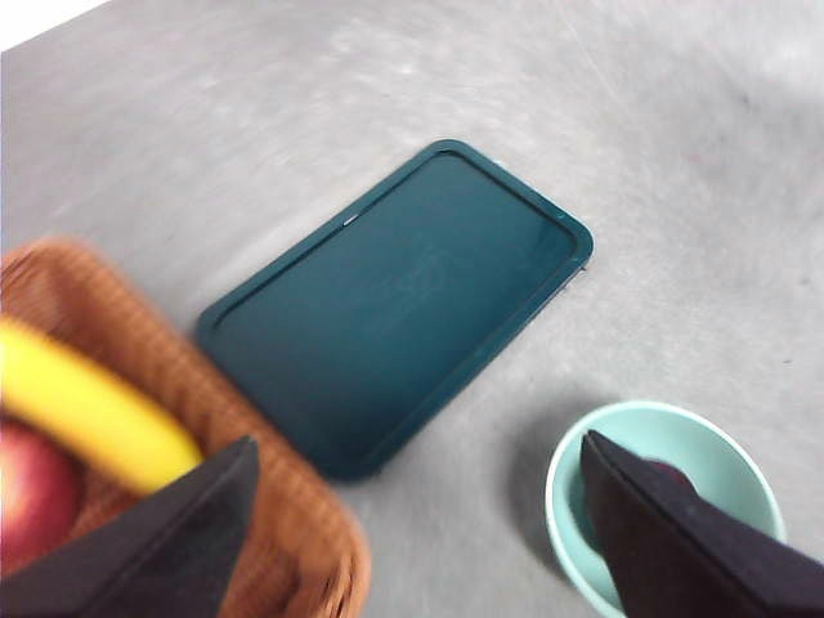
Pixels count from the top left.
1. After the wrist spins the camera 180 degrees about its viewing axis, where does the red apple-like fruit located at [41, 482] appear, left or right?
right
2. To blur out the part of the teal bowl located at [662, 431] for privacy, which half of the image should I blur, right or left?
right
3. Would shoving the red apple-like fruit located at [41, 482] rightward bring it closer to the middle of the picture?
yes
